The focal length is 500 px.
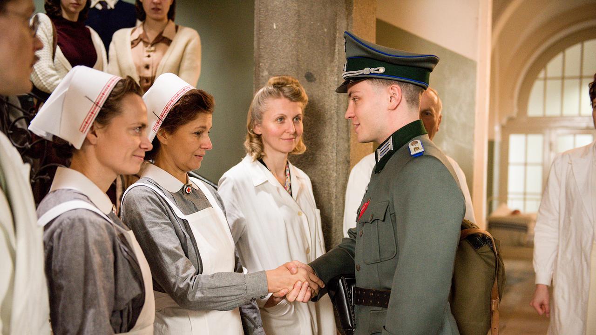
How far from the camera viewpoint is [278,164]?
112 inches

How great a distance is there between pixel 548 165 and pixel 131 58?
11753mm

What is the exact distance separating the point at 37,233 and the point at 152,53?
2306 mm

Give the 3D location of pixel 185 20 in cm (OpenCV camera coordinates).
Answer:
(-75, -98, 335)

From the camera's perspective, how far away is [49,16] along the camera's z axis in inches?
115

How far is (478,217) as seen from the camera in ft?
17.5

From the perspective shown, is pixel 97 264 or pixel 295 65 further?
pixel 295 65

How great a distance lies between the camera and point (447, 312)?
1712 mm

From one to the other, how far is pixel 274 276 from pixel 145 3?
2.11 meters

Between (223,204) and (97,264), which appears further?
(223,204)

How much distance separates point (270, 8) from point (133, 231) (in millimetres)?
2034

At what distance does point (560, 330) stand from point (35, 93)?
314cm

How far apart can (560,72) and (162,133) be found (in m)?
12.5

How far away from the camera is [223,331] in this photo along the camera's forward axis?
1.99 meters

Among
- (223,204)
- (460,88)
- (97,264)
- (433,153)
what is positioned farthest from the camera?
(460,88)

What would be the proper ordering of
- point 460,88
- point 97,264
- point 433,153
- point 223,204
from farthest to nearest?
point 460,88 > point 223,204 > point 433,153 > point 97,264

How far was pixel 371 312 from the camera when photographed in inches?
71.3

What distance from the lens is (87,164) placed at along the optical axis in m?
1.54

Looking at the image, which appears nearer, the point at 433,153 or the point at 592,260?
the point at 433,153

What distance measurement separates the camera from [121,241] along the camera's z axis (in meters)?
1.52

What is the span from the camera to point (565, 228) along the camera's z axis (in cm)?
276

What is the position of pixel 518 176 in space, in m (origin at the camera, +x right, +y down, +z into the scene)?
(5.57, 0.22, 12.64)

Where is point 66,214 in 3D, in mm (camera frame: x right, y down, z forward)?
(-627, 128, 1359)
